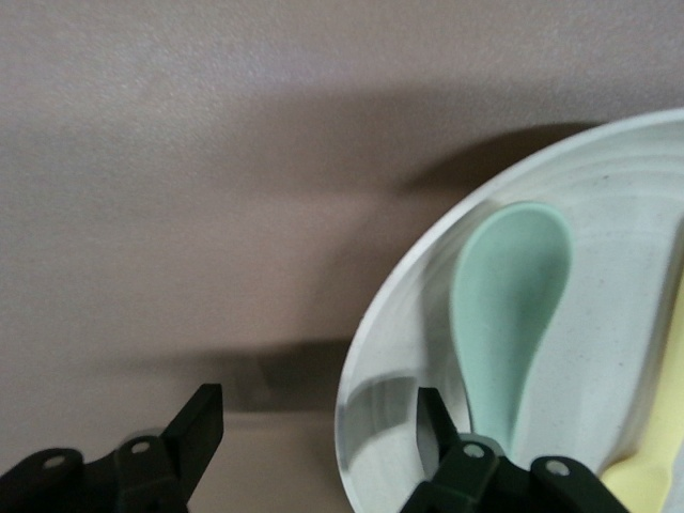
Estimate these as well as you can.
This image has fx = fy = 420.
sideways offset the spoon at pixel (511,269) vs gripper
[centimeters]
right: 6.5 centimeters
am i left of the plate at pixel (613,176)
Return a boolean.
true
